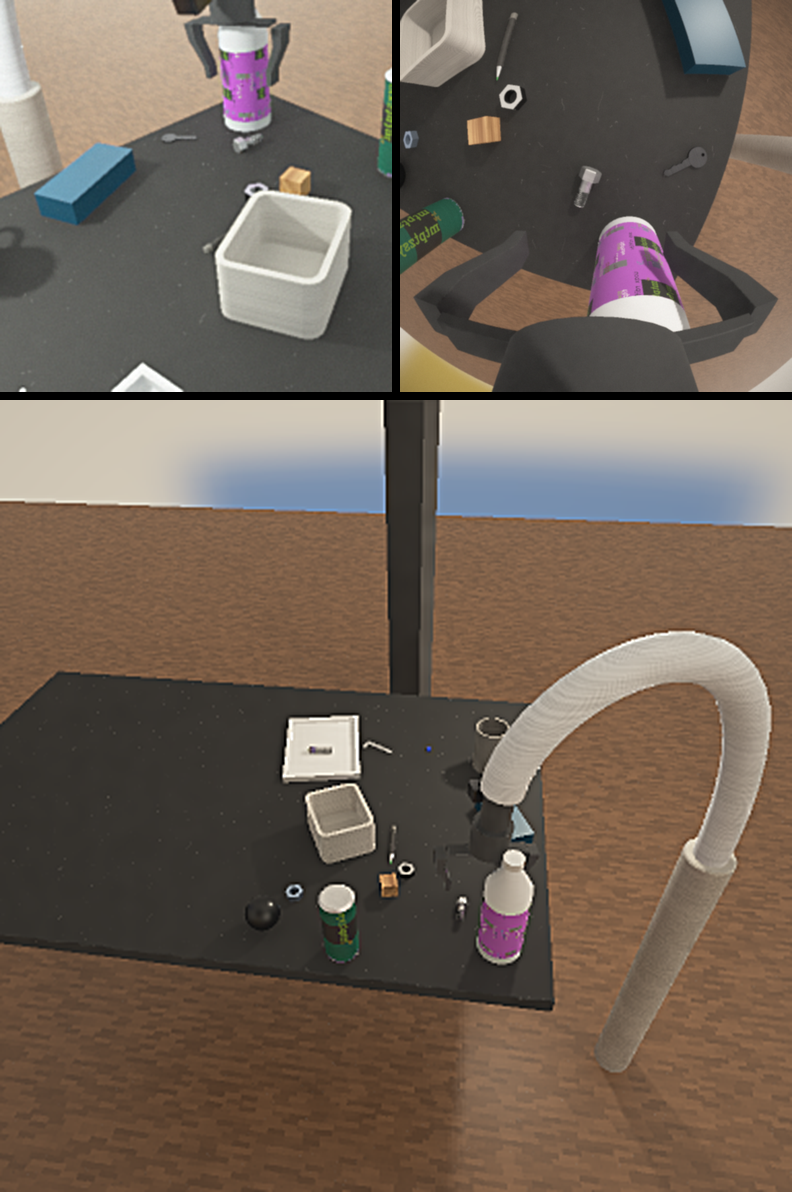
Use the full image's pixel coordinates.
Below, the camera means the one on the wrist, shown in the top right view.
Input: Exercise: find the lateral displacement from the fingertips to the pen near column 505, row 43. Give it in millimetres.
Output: 104 mm to the left.
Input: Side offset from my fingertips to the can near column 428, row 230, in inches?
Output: It comes to 8 in to the left.
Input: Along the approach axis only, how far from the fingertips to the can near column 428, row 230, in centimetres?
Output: Approx. 4 cm.
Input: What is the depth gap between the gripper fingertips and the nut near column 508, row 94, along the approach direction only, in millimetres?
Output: I'd say 97 mm.
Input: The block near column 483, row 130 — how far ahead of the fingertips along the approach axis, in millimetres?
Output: 77 mm from the fingertips.
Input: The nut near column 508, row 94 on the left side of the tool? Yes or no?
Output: Yes.
